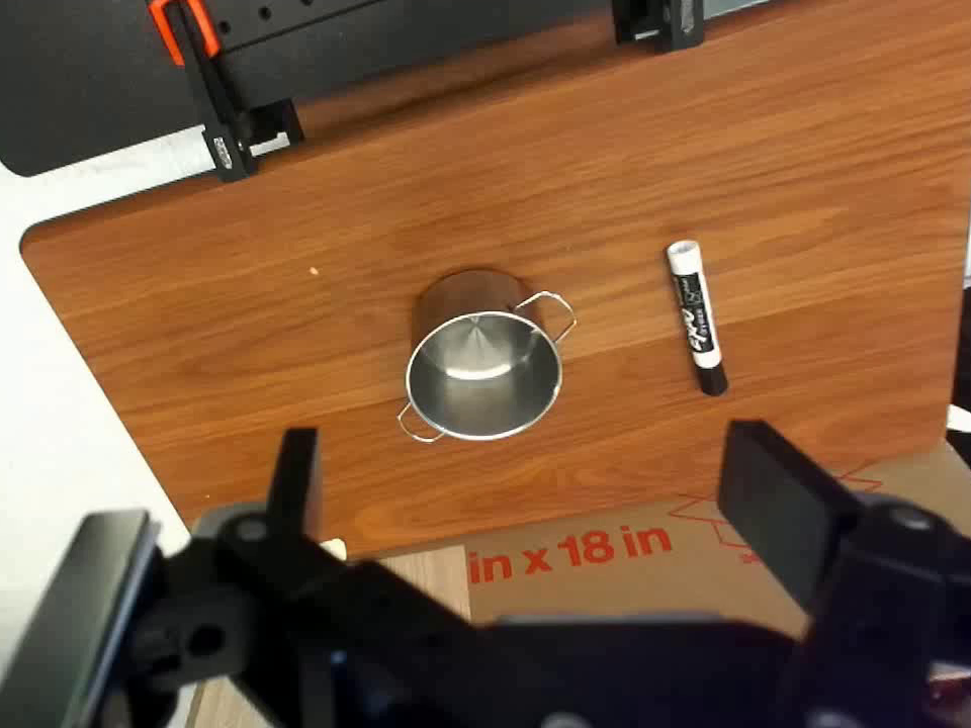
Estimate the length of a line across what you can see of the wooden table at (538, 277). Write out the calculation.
Physical span ≈ 60.7 cm
Edge pixels: (83, 355), (969, 205)
Span in the image = √((969 - 83)² + (355 - 205)²) = 899 px
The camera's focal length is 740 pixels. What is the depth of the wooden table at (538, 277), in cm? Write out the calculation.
Distance = focal length × physical span / span in the image = 740 × 60.7 / 899 = 50.0 cm
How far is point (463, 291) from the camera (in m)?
0.48
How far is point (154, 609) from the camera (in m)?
0.10
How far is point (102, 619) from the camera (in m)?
0.09
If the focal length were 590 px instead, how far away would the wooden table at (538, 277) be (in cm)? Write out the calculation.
Distance = focal length × physical span / span in the image = 590 × 60.7 / 899 = 39.8 cm
